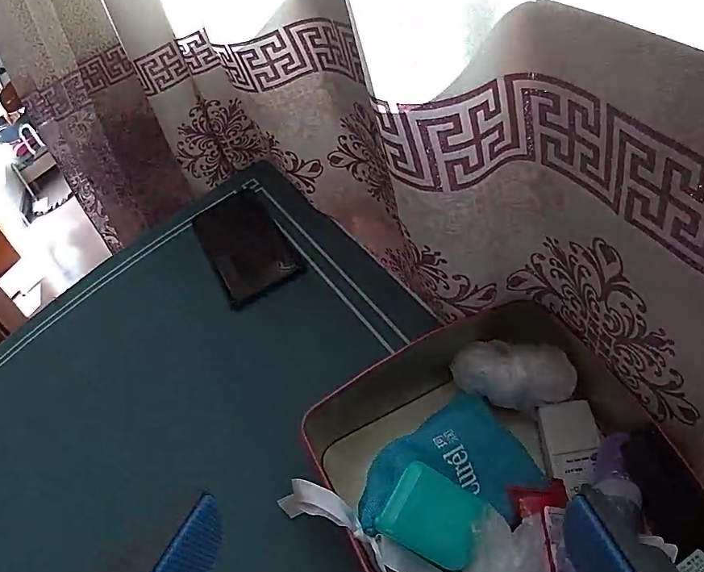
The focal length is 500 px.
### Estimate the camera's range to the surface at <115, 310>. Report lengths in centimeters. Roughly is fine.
Close to 49 centimeters.

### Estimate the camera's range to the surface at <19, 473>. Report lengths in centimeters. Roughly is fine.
Close to 38 centimeters.

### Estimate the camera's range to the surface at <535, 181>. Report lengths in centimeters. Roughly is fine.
Close to 23 centimeters.

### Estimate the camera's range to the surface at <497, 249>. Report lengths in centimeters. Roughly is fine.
Close to 27 centimeters.

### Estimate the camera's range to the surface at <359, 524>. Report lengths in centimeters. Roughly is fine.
Close to 24 centimeters.

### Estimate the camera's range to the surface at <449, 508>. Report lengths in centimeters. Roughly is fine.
Close to 21 centimeters.

